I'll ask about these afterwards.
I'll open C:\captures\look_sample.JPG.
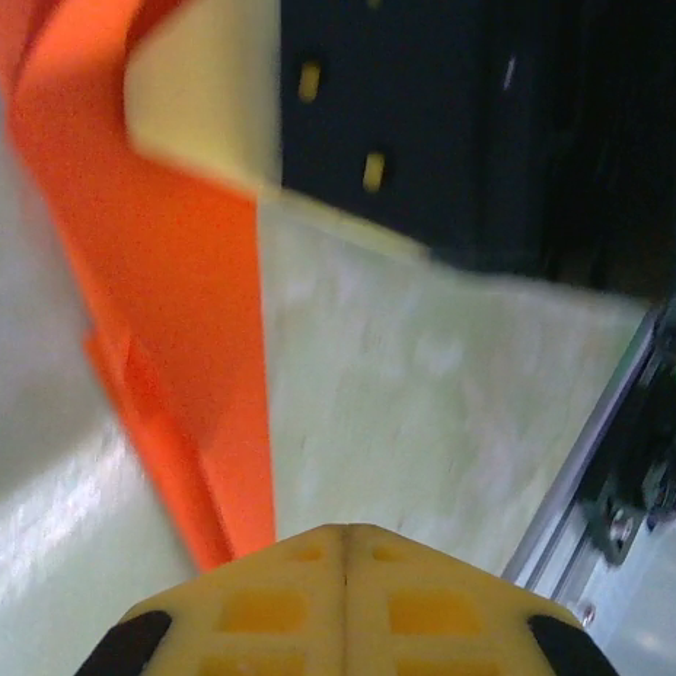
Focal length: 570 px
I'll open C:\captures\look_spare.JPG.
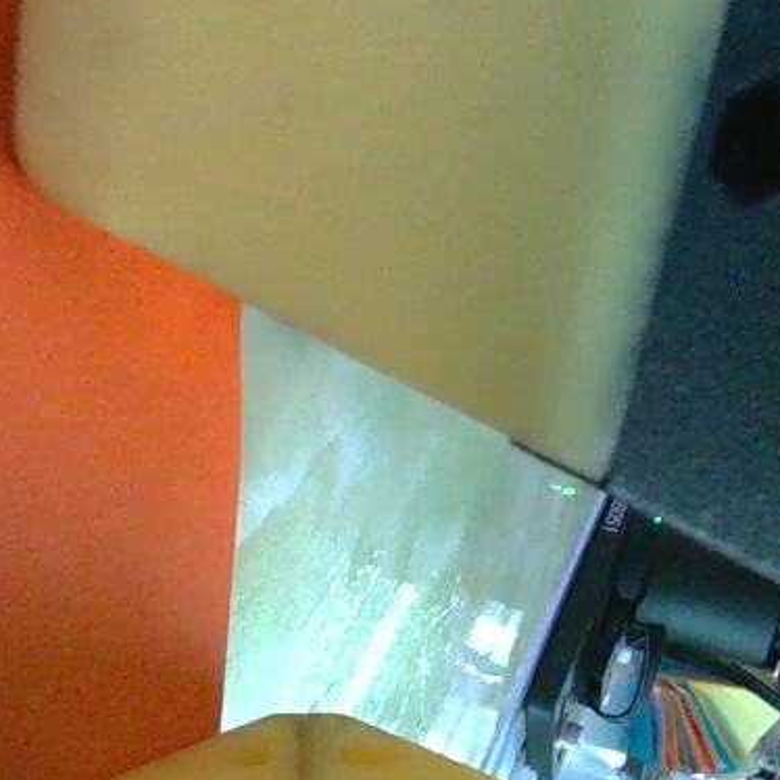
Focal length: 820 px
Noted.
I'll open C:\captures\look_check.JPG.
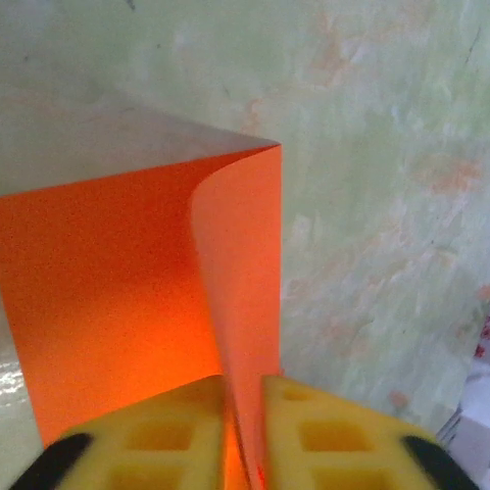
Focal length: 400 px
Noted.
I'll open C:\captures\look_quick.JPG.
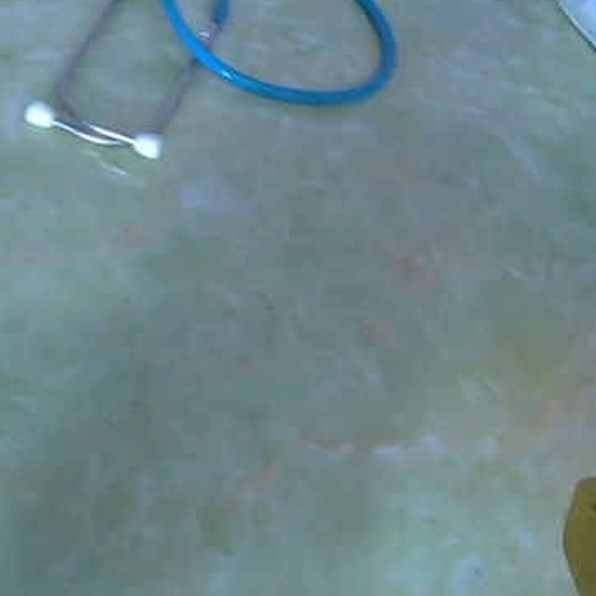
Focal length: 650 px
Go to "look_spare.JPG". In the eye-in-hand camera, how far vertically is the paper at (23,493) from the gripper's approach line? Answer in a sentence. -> In the tool frame, the up-or-down offset from the tool line to the paper at (23,493) is 3.8 cm up.
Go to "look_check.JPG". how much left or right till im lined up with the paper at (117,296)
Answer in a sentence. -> Taken left-right from the claw, the paper at (117,296) is located 3.5 cm left.
